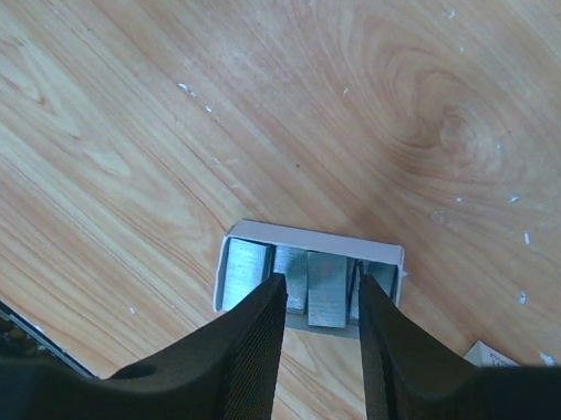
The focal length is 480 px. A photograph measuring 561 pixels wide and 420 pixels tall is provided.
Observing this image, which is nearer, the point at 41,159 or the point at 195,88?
the point at 195,88

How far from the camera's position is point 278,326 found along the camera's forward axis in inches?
5.04

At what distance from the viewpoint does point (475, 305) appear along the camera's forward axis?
0.497 feet

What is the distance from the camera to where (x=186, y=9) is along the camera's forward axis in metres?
0.143

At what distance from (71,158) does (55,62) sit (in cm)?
3.1

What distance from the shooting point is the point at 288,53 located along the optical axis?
14.0 cm

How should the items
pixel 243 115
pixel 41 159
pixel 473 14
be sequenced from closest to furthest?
pixel 473 14
pixel 243 115
pixel 41 159

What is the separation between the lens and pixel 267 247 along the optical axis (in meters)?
0.149

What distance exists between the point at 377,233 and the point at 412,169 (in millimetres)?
24

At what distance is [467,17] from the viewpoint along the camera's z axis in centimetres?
12.5

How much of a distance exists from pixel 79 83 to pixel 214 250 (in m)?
0.068

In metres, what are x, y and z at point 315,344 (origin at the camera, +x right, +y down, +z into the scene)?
(0.013, 0.049, 0.171)

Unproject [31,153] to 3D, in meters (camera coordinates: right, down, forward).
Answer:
(-0.083, -0.019, 0.172)

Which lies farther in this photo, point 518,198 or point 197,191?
point 197,191

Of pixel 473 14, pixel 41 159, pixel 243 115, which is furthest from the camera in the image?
pixel 41 159

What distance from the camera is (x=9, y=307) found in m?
0.204

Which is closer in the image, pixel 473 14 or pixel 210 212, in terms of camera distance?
pixel 473 14

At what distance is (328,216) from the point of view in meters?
0.154

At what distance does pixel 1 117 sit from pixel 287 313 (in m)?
0.115

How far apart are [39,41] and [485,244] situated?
6.02 inches

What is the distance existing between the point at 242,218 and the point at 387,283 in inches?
2.06

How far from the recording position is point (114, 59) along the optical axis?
0.504 ft

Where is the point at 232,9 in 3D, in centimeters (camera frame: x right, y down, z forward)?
(-1.3, -5.7, 14.0)
